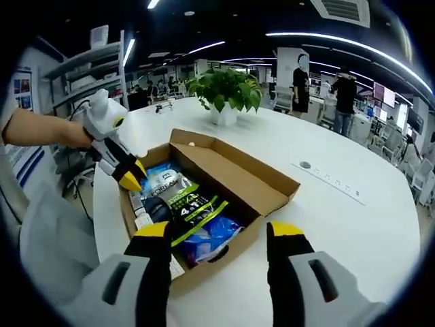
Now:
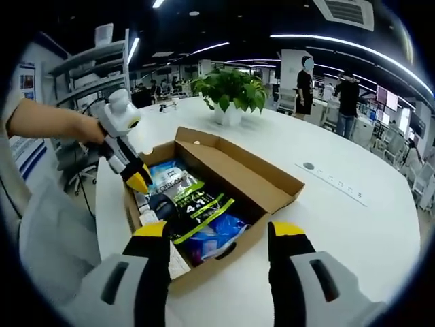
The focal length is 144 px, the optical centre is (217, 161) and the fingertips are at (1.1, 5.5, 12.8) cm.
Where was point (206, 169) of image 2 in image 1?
[200, 171]
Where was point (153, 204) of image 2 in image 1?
[148, 207]
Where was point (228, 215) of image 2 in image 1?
[223, 217]
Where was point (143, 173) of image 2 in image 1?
[136, 174]
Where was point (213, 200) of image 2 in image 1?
[207, 202]
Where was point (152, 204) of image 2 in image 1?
[148, 207]
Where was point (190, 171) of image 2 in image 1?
[185, 173]
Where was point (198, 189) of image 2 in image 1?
[193, 192]
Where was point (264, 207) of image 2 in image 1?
[257, 209]
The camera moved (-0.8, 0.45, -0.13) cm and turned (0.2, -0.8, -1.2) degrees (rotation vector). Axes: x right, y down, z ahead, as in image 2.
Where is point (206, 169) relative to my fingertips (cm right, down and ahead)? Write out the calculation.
Same point in image 1: (200, 171)
Lens distortion: small
With the camera's turn undone = (200, 171) rotated by (-0.2, 0.8, 1.2) degrees = (202, 171)
Disparity in x = 202 - 206 = -4 px, too small to triangulate
Depth by eye ~ 26.9 cm
Right of the camera = (x - centre x) * depth / focal length = (206 - 217) * 26.9 / 144 = -2.1 cm
Down from the camera = (y - centre y) * depth / focal length = (169 - 161) * 26.9 / 144 = 1.5 cm
Offset = (right, down, depth) - fingertips = (-2.1, 1.5, 26.9) - (1.1, 5.5, 12.8) = (-3.2, -4.0, 14.1) cm
Would the fingertips close on that exact spot? no
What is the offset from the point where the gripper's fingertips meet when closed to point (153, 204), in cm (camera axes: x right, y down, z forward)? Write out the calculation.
Same point in image 1: (148, 207)
Lens distortion: too large to triangulate
Depth by eye ~ 24.5 cm
Right of the camera ~ -12.3 cm
Down from the camera ~ 8.2 cm
Offset = (right, down, depth) - fingertips = (-12.3, 8.2, 24.5) - (1.1, 5.5, 12.8) = (-13.4, 2.7, 11.7) cm
Would the fingertips close on that exact spot? no
